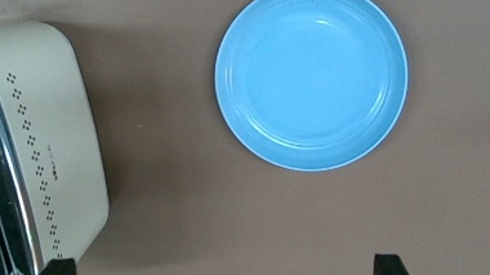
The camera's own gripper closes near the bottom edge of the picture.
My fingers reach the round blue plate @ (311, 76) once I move 2 in right, 1 in up and 15 in forward.
